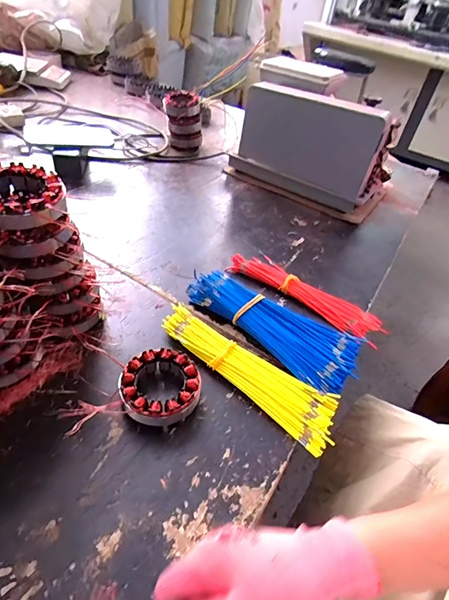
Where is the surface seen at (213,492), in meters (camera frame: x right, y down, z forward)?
(-0.011, 0.183, 0.360)

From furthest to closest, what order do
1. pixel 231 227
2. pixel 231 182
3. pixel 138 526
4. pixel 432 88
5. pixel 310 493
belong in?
pixel 432 88 → pixel 231 182 → pixel 231 227 → pixel 310 493 → pixel 138 526

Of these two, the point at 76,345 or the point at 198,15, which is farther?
the point at 198,15

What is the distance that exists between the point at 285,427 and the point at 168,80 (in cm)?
204.6

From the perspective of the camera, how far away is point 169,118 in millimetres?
921

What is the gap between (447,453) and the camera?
0.431 meters

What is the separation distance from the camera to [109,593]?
0.261 metres

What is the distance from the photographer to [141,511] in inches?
13.47

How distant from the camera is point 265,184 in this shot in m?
0.862

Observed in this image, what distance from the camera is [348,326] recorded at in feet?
1.797

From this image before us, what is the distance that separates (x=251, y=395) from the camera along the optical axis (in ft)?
1.444

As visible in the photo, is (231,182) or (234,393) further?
(231,182)

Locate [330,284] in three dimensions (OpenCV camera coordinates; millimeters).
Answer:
(177, -27, 635)

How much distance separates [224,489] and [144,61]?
5.561ft

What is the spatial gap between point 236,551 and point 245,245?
51.1 cm

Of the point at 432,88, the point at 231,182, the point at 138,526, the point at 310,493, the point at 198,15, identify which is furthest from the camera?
the point at 432,88

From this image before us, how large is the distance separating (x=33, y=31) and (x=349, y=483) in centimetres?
162.9

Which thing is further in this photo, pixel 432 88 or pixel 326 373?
pixel 432 88

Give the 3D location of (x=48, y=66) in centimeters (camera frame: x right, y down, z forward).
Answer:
(-55.9, -74.3, 120.3)

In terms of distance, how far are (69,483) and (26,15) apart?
1.494 m

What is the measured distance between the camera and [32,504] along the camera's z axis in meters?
0.338

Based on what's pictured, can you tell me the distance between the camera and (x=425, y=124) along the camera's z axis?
7.922 feet

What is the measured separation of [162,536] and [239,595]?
0.366 feet
